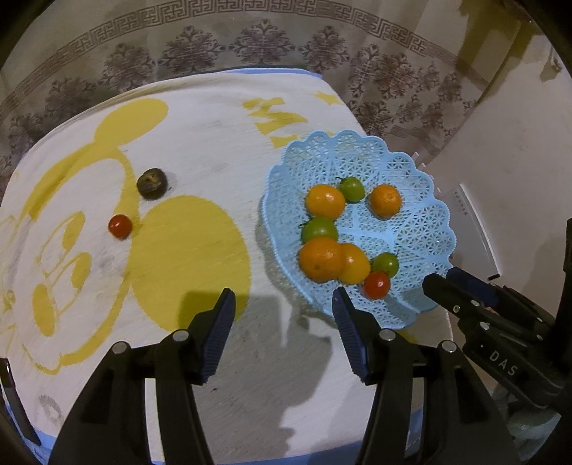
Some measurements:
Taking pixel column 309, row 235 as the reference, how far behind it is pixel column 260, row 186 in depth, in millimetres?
45
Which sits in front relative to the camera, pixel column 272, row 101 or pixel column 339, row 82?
pixel column 272, row 101
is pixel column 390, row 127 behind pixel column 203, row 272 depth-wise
yes
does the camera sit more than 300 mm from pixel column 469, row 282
no
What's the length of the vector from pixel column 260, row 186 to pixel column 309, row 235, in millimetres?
87
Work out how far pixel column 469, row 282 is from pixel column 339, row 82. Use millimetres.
532
